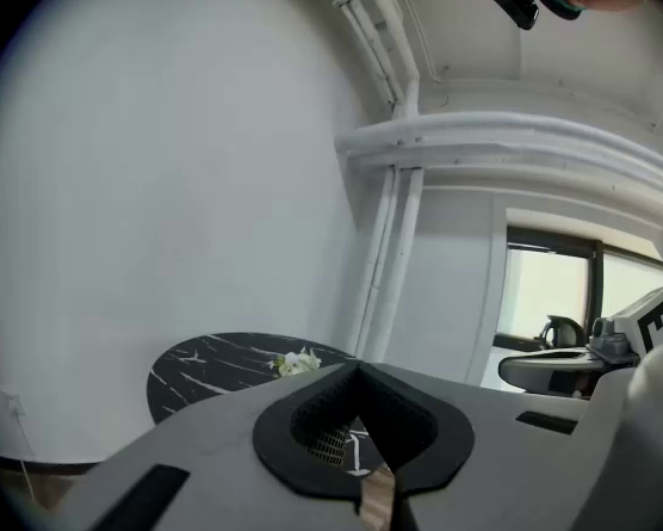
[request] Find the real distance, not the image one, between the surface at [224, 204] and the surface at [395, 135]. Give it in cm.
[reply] 96.7
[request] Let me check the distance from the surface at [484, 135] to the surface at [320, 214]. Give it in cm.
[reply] 105.5
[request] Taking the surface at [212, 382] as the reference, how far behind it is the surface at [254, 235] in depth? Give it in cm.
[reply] 42.6
